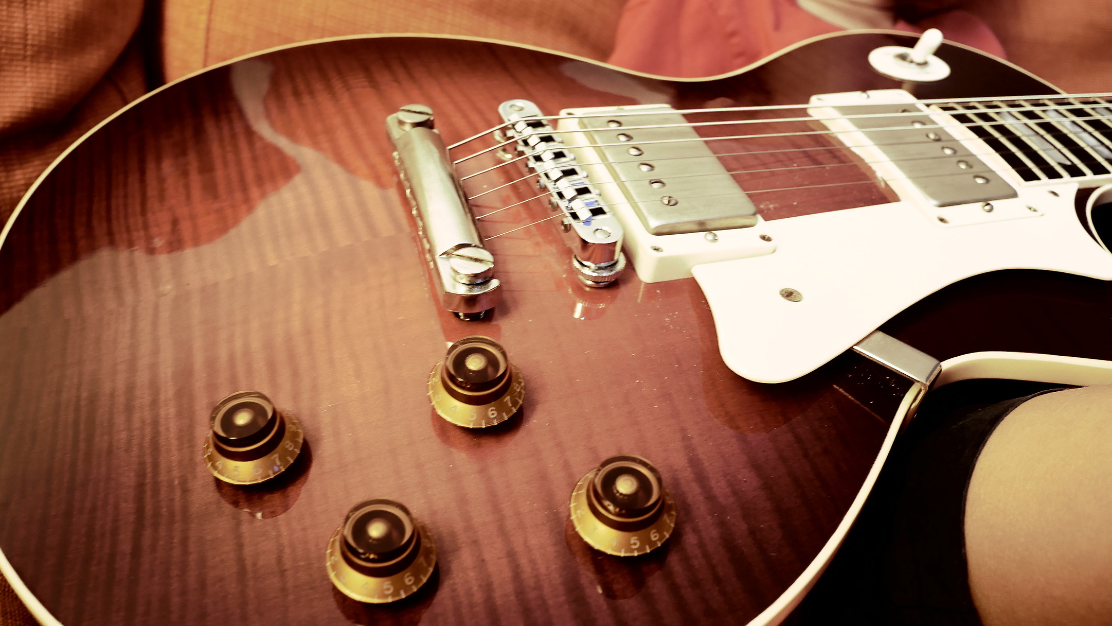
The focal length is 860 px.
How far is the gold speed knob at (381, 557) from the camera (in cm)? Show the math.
Endpoints: (326, 552), (437, 553)
Real size ≈ 2.6 cm
Apparent size = √((437 − 326)² + (553 − 552)²) = 111 px
Distance = focal length × real size / apparent size = 860 × 2.6 / 111 = 20.1 cm
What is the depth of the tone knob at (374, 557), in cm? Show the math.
Endpoints: (326, 553), (436, 553)
Real size ≈ 2.6 cm
Apparent size = 436 − 326 = 110 px
Distance = focal length × real size / apparent size = 860 × 2.6 / 110 = 20.3 cm
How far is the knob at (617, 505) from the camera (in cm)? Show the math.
Endpoints: (569, 509), (675, 509)
Real size ≈ 2.5 cm
Apparent size = 675 − 569 = 106 px
Distance = focal length × real size / apparent size = 860 × 2.5 / 106 = 20.3 cm
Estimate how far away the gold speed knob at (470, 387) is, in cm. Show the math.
Endpoints: (427, 385), (525, 385)
Real size ≈ 2.6 cm
Apparent size = 525 − 427 = 98 px
Distance = focal length × real size / apparent size = 860 × 2.6 / 98 = 22.8 cm
